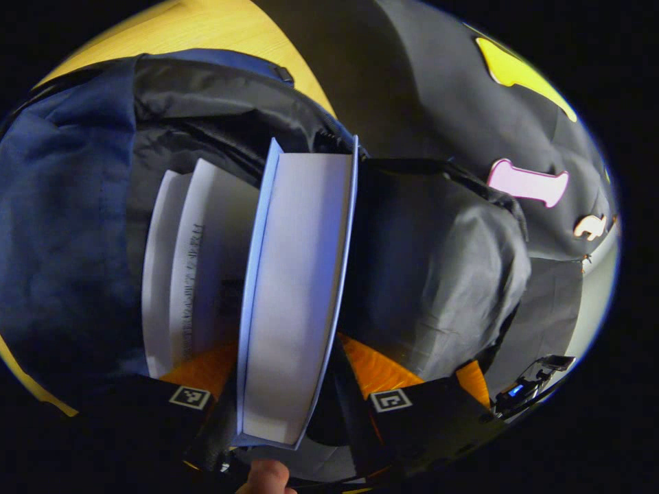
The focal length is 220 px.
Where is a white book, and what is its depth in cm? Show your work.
Pixel: (306, 292)
Edges: (245, 286), (340, 300)
Size in pixels = √((340 − 245)² + (300 − 286)²) = 96 px
Physical size ≈ 3.9 cm
Distance = focal length × physical size / size in pixels = 220 × 3.9 / 96 = 8.9 cm
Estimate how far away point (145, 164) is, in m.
0.09
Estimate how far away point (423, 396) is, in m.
0.05
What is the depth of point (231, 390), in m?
0.07
